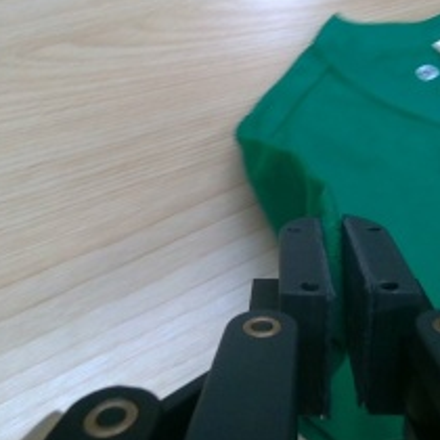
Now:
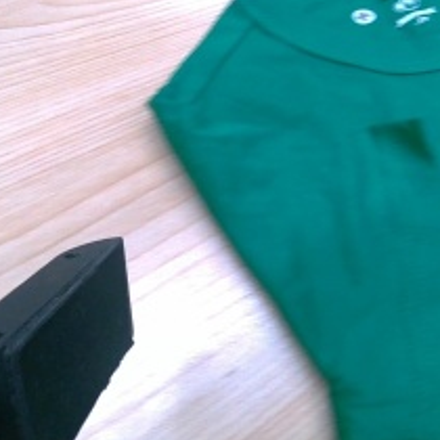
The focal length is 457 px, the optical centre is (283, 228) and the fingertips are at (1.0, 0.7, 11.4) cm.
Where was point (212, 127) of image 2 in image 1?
[290, 160]
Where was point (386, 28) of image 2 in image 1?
out of view
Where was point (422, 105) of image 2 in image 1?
out of view
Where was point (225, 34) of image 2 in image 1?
[303, 75]
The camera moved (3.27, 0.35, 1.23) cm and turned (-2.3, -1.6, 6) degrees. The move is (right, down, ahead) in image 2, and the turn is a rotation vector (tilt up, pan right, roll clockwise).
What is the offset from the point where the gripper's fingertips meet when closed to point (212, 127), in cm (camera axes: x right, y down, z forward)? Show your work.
Same point in image 1: (290, 160)
Lens distortion: small
With the camera's turn undone = (290, 160) rotated by (2.3, 1.6, -6) degrees = (295, 140)
Parallax in x = 295 - 212 = 83 px
Pixels from centre = 295 - 283 = 12 px
Depth = (focal length * move right - pixels from centre * move ahead) / parallax = (457 * 3.27 - 12 * 1.23) / 83 = (1494.39 - 14.76) / 83 = 1479.63 / 83 = 17.8 cm
Right of the camera = (x - centre x) * depth / focal length = (212 - 283) * 17.8 / 457 = -2.8 cm
Down from the camera = (y - centre y) * depth / focal length = (127 - 228) * 17.8 / 457 = -3.9 cm
Offset = (right, down, depth) - fingertips = (-2.8, -3.9, 17.8) - (1.0, 0.7, 11.4) = (-3.8, -4.6, 6.4) cm
Between the fingers? no
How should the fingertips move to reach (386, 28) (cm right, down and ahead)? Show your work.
Same point in image 1: out of view, so can't triangulate
Depth by eye ~ 21.0 cm
Right of the camera = (x - centre x) * depth / focal length = (386 - 283) * 21.0 / 457 = 4.7 cm
Down from the camera = (y - centre y) * depth / focal length = (28 - 228) * 21.0 / 457 = -9.2 cm
Offset = (right, down, depth) - fingertips = (4.7, -9.2, 21.0) - (1.0, 0.7, 11.4) = (3.7, -9.9, 9.6) cm
Between the fingers? no
